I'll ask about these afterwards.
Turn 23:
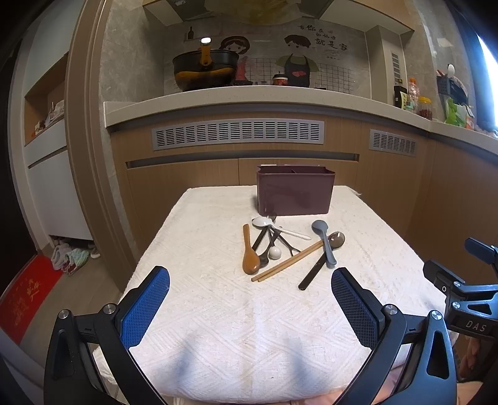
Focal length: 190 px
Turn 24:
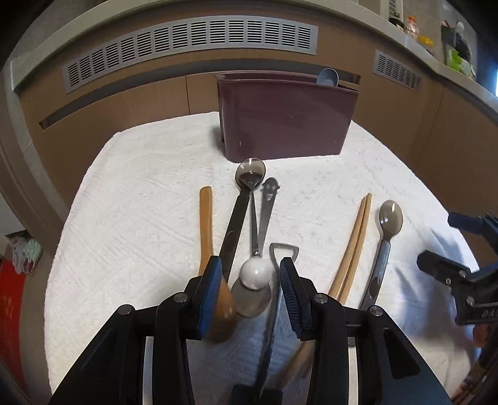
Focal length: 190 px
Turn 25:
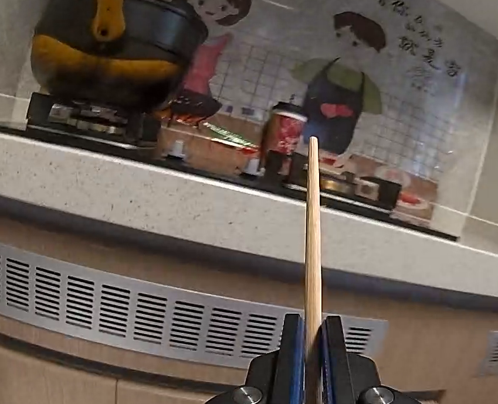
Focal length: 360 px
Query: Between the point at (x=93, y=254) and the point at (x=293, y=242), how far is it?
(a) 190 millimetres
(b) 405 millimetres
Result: (a)
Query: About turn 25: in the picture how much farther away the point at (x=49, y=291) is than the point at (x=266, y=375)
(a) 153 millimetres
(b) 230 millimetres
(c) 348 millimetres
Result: (b)
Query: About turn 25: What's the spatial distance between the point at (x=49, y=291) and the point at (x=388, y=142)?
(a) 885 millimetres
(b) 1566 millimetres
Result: (a)
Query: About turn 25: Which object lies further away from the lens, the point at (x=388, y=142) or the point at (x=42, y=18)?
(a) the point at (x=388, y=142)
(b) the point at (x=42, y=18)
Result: (a)
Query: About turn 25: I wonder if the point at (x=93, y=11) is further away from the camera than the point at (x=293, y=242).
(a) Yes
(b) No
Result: (a)
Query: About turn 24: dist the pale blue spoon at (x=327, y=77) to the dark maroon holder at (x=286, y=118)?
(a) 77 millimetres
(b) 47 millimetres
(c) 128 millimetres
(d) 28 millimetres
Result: (c)
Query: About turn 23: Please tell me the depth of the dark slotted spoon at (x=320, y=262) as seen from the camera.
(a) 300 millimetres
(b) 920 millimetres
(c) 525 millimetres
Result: (a)
